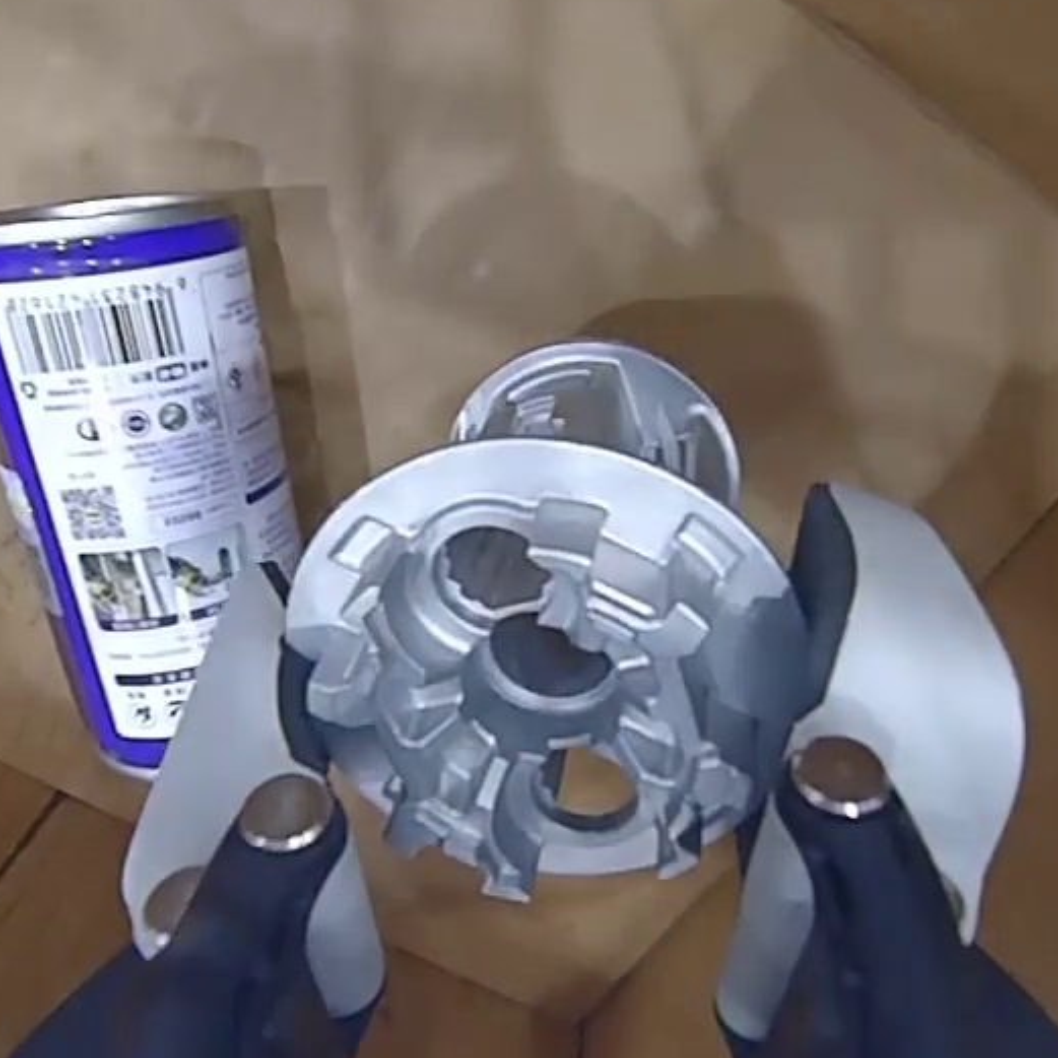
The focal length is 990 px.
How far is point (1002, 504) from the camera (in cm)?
19.7
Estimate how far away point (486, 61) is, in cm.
16.5
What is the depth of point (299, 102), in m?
0.168
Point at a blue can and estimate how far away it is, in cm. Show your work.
Pixel: (108, 323)
Endpoints: (11, 507), (278, 431)
Span in the image = sqrt((278 - 11)^2 + (507 - 431)^2) = 278 px
Physical span: about 4.4 cm
Depth = focal length * physical span / span in the image = 990 * 4.4 / 278 = 15.7 cm
